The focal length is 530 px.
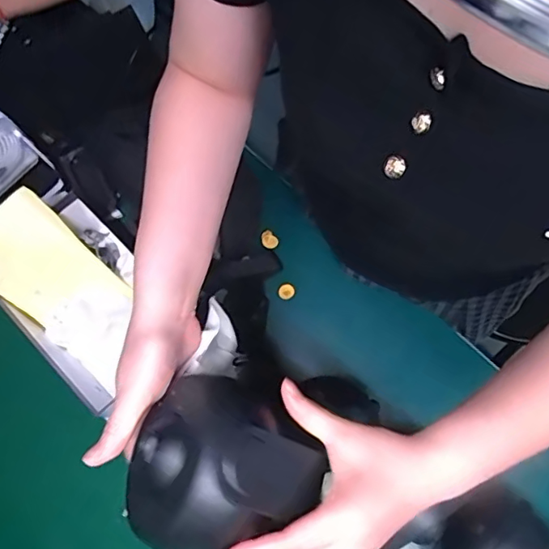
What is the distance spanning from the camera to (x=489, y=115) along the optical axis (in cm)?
25.0

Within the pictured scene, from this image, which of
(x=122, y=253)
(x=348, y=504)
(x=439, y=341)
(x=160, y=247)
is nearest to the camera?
(x=348, y=504)

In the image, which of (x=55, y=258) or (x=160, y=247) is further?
(x=55, y=258)

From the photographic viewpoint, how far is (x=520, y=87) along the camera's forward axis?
0.765ft

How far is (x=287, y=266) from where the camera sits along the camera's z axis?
2.278 ft

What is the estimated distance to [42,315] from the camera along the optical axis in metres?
0.629

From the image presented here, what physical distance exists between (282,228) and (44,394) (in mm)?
741

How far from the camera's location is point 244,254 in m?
0.693

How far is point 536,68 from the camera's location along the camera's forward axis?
22.1 centimetres

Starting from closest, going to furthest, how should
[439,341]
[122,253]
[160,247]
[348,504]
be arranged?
[348,504], [160,247], [439,341], [122,253]

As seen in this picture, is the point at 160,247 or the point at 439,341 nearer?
the point at 160,247

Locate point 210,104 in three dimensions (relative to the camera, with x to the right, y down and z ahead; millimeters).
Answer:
(-49, -130, 411)

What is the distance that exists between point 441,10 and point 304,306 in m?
0.475

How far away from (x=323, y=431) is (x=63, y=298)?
41.9 cm

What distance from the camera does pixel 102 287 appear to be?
26.22 inches

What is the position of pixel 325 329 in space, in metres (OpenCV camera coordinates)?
(0.066, 0.071, 0.680)

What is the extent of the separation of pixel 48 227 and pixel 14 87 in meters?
0.285

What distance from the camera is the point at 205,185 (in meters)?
0.417

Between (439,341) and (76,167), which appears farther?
(76,167)

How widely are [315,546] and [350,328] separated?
0.383 meters

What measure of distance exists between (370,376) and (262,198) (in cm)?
27.0

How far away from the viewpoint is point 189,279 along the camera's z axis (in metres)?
0.400

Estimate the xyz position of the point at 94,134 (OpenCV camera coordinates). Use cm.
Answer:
(-24.2, -18.8, 72.2)
